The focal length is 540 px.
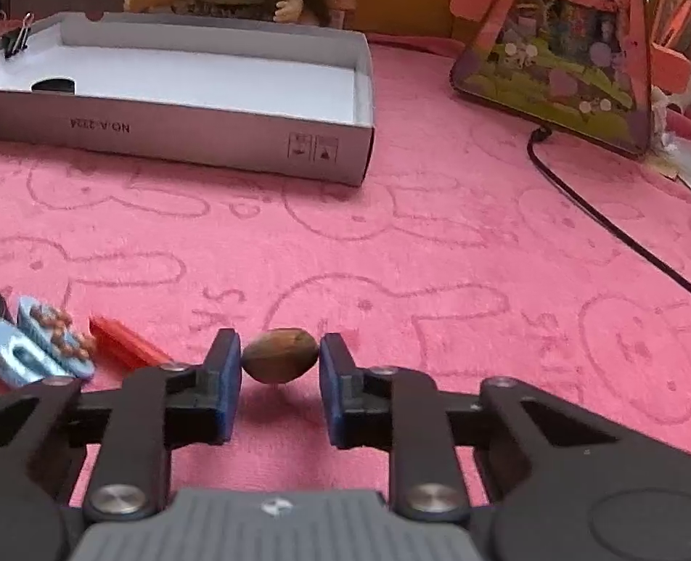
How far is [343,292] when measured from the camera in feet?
0.74

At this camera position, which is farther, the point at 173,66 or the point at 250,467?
the point at 173,66

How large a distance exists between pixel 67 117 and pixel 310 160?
0.469 ft

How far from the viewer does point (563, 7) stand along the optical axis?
0.38 m

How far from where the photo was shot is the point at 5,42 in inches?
13.89

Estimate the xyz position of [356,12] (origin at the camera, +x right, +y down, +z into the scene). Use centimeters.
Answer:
(1.9, -30.5, 56.8)

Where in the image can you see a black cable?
(636, 247)

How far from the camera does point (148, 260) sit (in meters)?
0.22

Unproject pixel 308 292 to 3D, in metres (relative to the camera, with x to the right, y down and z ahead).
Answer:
(-0.015, 0.005, 0.222)

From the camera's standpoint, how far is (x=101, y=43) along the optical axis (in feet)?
1.47

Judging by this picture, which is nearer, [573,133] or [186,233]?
[186,233]

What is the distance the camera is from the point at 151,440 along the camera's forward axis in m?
0.07

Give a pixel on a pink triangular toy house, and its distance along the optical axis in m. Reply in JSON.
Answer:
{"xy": [568, 42], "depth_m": 0.396}

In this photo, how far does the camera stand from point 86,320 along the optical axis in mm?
188

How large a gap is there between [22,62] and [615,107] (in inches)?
20.10

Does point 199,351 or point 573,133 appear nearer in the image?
point 199,351

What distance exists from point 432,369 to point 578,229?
0.512ft

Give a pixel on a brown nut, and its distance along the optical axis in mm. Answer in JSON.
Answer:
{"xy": [281, 355], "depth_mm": 145}

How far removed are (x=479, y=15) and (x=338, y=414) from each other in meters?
0.45

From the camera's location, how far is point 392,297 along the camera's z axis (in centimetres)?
22.8
